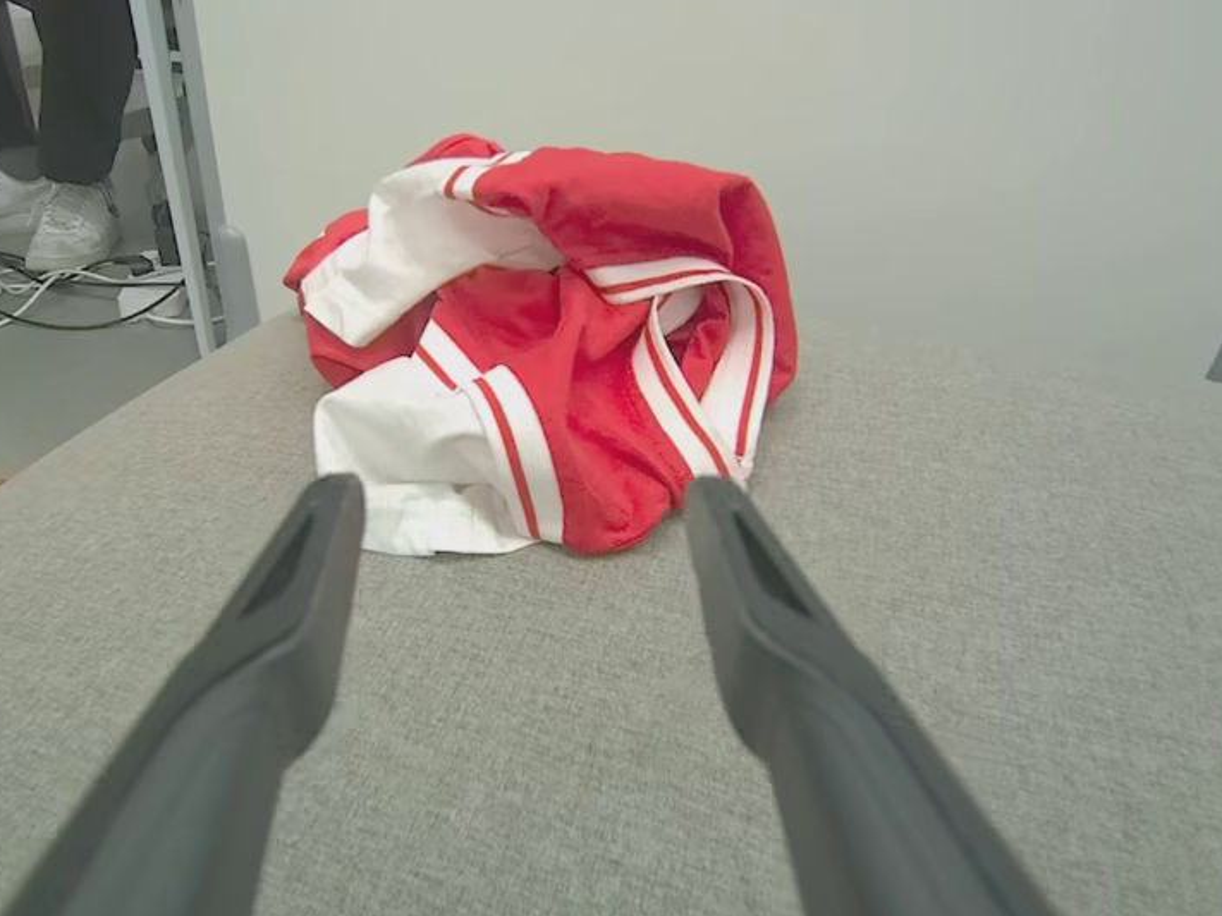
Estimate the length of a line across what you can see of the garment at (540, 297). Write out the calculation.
Physical size ≈ 13.2 cm
Edges: (538, 150), (545, 540)
Apparent size = sqrt((545 - 538)^2 + (540 - 150)^2) = 390 px
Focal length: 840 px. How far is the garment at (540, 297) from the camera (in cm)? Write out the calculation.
Distance from the camera = focal length * physical size / apparent size = 840 * 13.2 / 390 = 28.4 cm
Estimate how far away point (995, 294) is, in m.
0.713
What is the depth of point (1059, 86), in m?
0.624
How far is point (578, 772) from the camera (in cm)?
21.3
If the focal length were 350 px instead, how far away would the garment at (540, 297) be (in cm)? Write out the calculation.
Distance from the camera = focal length * physical size / apparent size = 350 * 13.2 / 390 = 11.8 cm
